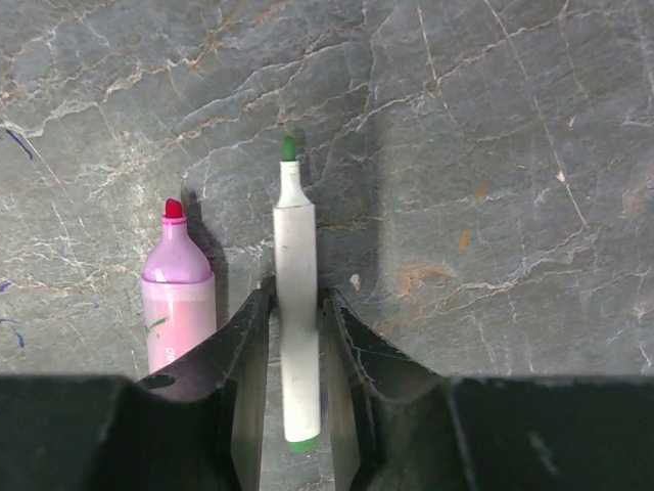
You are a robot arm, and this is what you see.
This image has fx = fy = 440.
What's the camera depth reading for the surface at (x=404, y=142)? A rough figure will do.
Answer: 136 mm.
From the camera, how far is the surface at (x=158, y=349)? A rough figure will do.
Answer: 142 mm.
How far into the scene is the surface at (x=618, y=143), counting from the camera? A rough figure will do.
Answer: 139 mm.
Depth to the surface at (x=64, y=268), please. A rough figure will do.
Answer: 145 mm.
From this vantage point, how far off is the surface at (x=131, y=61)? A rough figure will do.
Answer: 125 mm.
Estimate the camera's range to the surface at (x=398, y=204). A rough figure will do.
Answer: 143 mm.
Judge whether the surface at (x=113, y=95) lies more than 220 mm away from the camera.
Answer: Nope.
